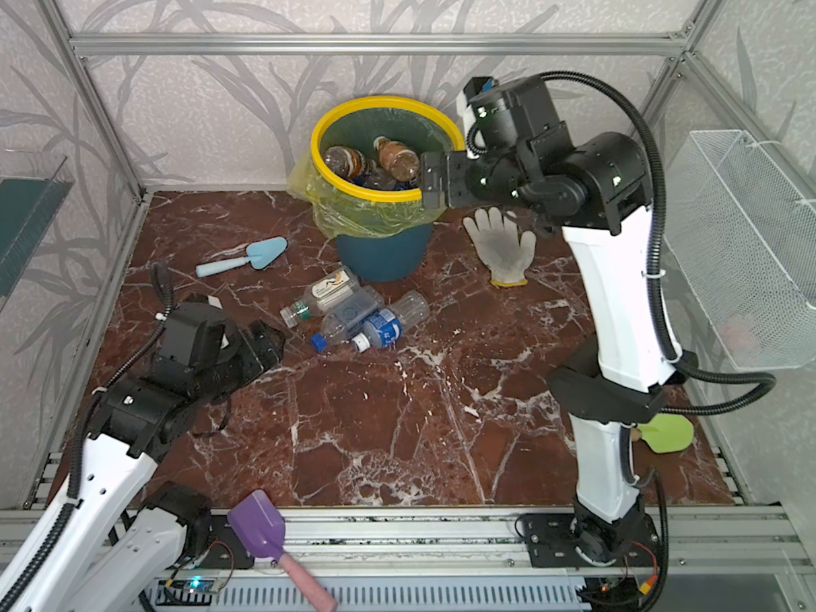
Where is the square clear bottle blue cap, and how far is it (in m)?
(337, 324), 0.941 m
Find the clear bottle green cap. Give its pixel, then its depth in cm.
(343, 280), 98.9 cm
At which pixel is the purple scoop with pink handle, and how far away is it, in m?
(254, 520), 0.761 m
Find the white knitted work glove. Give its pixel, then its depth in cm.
(506, 252), 110.5 cm
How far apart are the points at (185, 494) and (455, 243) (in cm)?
73.9
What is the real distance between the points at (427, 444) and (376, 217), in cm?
39.7
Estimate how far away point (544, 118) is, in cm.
45.8
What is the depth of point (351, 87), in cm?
107.1
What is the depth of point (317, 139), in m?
0.907
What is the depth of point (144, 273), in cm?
109.0
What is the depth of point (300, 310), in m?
0.973
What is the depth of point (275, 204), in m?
1.212
